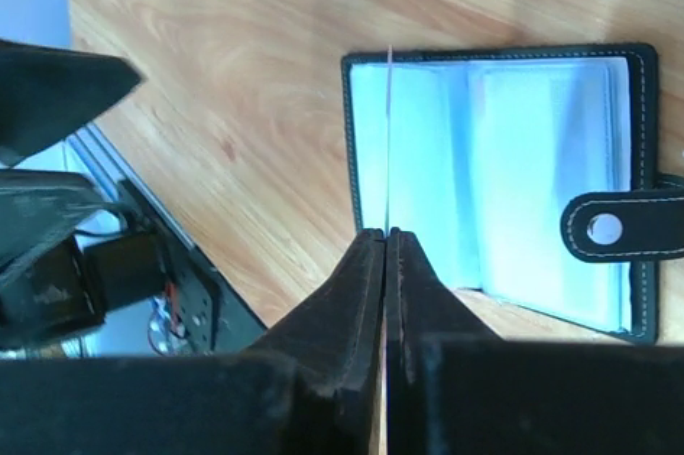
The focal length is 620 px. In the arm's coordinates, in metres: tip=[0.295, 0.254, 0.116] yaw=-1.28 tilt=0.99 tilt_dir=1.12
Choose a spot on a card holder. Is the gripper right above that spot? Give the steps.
Card holder: at (469, 185)
Going straight down, the gripper lands at: (583, 167)
Offset right in the image ≈ -0.051 m
Offset up in the image ≈ -0.018 m
Image right, in the arm's axes = (cos(yaw), sin(yaw)) = (cos(-1.28), sin(-1.28)) = (0.287, -0.958)
Image up, in the arm's axes = (-sin(yaw), cos(yaw)) = (0.958, 0.287)
Move = offset right * image right + offset up * image up = -0.051 * (0.287, -0.958) + (-0.018) * (0.958, 0.287) = (-0.032, 0.044) m
Goal = tip + move = (0.295, 0.254) + (-0.032, 0.044) = (0.263, 0.298) m
Distance to move = sqrt((-0.032)^2 + 0.044^2) = 0.054 m
Lined up (within 0.02 m)? 0.054 >= 0.02, so no
